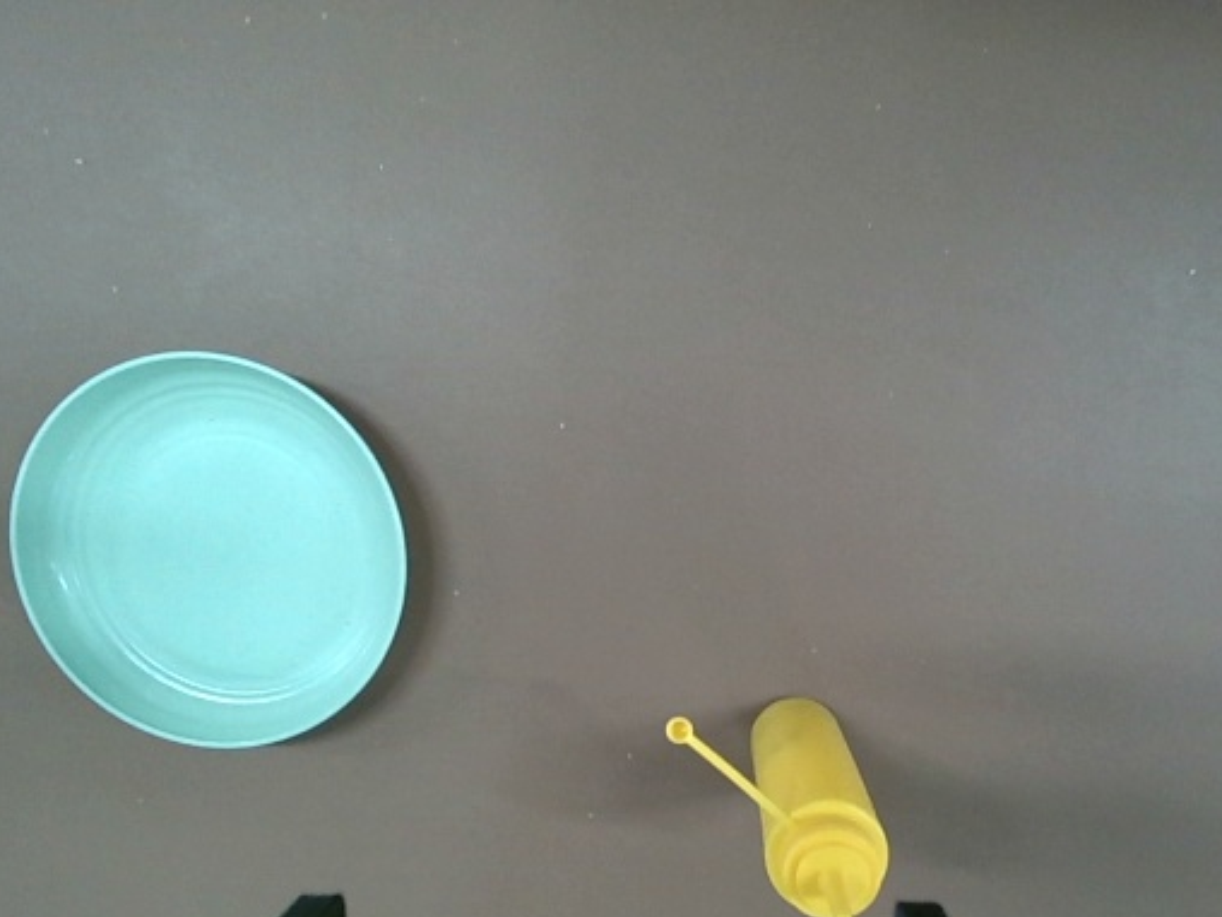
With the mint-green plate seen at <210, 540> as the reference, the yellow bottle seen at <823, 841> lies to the right in the picture.
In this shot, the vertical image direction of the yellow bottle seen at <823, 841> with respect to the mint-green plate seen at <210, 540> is down.
